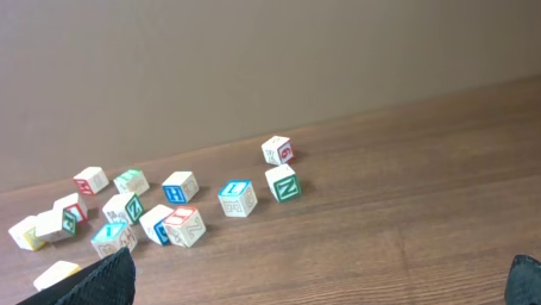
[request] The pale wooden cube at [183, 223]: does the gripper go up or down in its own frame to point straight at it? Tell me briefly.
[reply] Shift down.
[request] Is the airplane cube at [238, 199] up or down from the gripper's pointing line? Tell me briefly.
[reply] It's down.
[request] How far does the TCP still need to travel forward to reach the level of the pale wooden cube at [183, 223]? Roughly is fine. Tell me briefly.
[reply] Roughly 26 cm.
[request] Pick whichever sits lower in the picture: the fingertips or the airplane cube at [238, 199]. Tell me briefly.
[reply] The fingertips are lower in the picture.
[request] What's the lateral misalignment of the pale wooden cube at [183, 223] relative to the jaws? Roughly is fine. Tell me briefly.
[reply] 15 cm to the left, approximately.
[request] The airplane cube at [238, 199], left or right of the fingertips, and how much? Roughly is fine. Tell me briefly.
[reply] From here, 10 cm to the left.
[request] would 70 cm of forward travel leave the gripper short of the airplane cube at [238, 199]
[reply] No.
